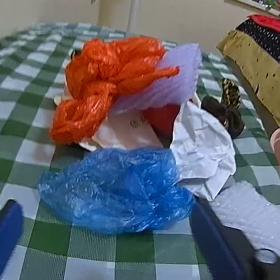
[INFO] the crumpled blue plastic bag @ (117, 190) or the orange bag @ (104, 84) nearer camera: the crumpled blue plastic bag
[INFO] the crumpled blue plastic bag @ (117, 190) major axis length: 4.3 inches
[INFO] the crumpled blue plastic bag @ (117, 190) → the orange bag @ (104, 84) length: 4.1 inches
